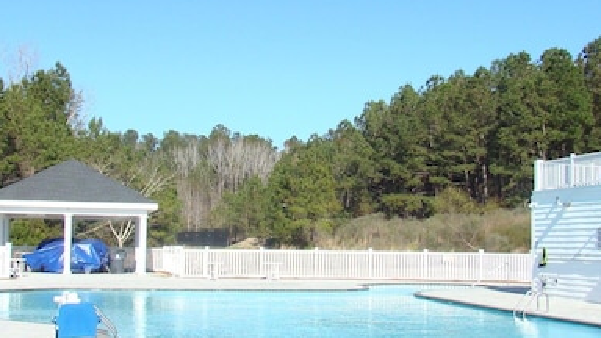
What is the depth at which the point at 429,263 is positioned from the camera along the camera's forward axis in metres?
29.3

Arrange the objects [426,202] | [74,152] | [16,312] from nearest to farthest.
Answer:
[16,312], [74,152], [426,202]

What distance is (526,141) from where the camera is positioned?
1749 inches

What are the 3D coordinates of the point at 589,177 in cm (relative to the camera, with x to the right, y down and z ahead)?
(716, 21, 2092)

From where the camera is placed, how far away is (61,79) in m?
50.4

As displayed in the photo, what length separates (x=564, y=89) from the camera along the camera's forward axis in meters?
43.8

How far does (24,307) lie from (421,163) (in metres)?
32.6

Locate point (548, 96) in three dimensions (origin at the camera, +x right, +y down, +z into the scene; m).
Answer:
(12.94, -3.80, 44.02)

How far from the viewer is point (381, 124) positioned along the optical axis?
57.1m

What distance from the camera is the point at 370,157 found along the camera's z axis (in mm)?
53237

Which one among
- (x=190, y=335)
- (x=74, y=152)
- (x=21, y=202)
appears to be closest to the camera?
(x=190, y=335)

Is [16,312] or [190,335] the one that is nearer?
[190,335]

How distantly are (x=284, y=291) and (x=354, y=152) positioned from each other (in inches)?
1235

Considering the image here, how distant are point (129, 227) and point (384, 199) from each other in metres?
15.0

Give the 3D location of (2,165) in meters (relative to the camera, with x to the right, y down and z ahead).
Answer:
(-13.30, -0.17, 37.54)

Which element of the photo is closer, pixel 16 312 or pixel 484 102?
pixel 16 312

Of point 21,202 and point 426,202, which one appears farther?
point 426,202

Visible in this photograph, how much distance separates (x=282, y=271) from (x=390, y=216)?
20.5 meters

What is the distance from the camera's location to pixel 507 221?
37812 millimetres

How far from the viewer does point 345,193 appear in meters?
56.0

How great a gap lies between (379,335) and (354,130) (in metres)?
53.0

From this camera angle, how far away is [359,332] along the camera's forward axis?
50.4 feet

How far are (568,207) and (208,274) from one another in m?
12.8
